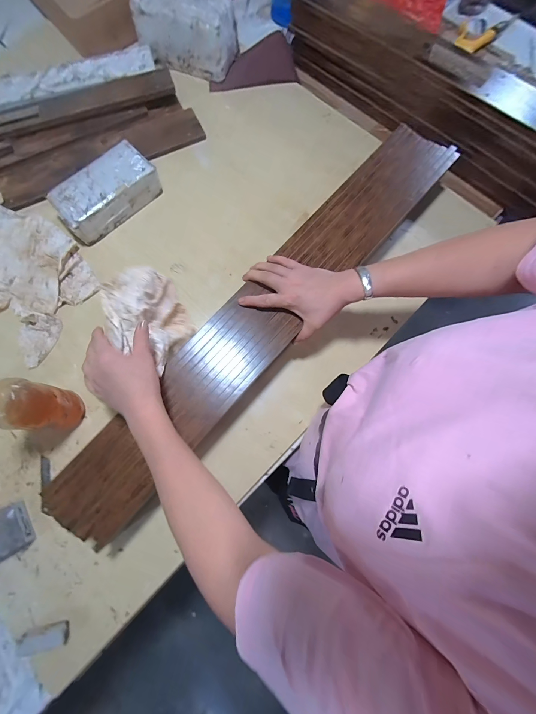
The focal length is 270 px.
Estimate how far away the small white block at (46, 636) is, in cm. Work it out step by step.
Edge pixels: (17, 646), (69, 631)
True span ≈ 8.6 cm
Span in the image = √((69 − 17)² + (646 − 631)²) = 54 px
Depth = focal length × true span / span in the image = 270 × 8.6 / 54 = 43.0 cm
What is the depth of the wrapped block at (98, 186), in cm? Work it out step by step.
Edge pixels: (62, 223), (150, 162)
True span ≈ 22.1 cm
Span in the image = √((150 − 62)² + (223 − 162)²) = 107 px
Depth = focal length × true span / span in the image = 270 × 22.1 / 107 = 55.8 cm
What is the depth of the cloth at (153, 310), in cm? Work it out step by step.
Edge pixels: (103, 284), (182, 342)
True span ≈ 15.8 cm
Span in the image = √((182 − 103)² + (342 − 284)²) = 98 px
Depth = focal length × true span / span in the image = 270 × 15.8 / 98 = 43.5 cm
